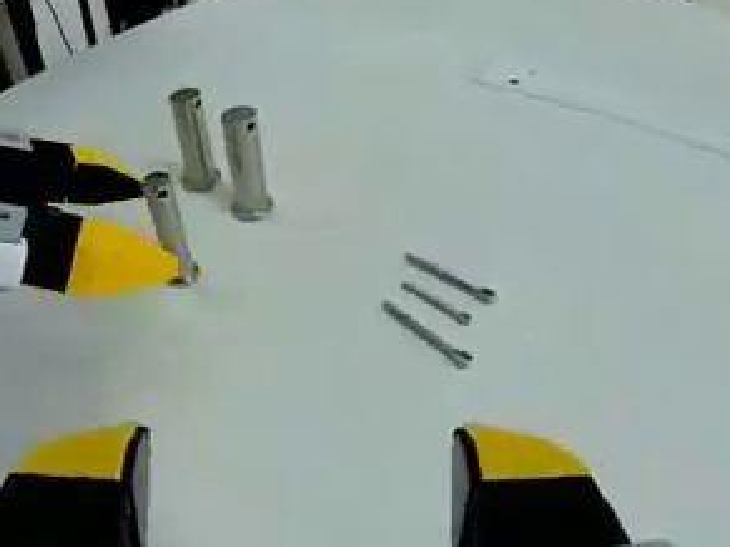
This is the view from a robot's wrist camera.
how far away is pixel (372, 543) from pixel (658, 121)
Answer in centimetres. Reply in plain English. Estimated: 40.8cm.
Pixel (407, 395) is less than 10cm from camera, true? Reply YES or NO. NO
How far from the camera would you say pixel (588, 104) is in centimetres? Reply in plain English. Roughly 42.2cm from the viewpoint.
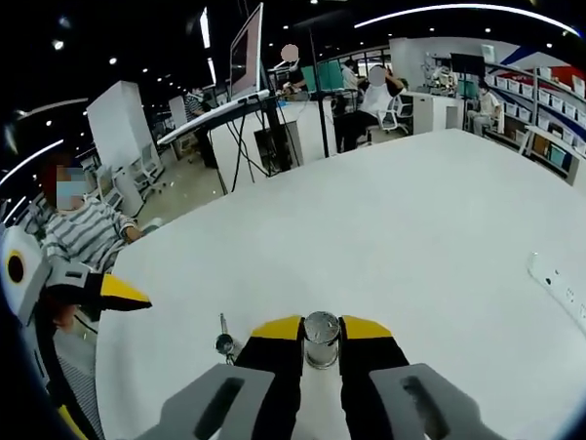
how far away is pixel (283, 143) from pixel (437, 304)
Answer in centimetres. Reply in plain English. Estimated: 63.7cm.
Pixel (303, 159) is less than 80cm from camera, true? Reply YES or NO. NO
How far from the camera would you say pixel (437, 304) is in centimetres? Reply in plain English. Roughly 14.3cm from the viewpoint.
